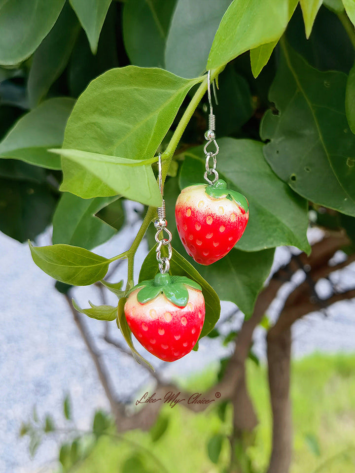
- distance camera to the green leaf seen at column 125, row 113: 18.4 cm.
- distance from camera to the green strawberry leaf cap seen at column 166, row 288: 17.9 cm.
- shallower of the green branch seen at column 164, row 168 and the point at column 293, row 151: The green branch seen at column 164, row 168.
- the green leaf seen at column 125, row 113 distance from the green branch seen at column 164, row 168: 1.8 cm.
- depth of the point at column 208, row 13: 20.6 cm.
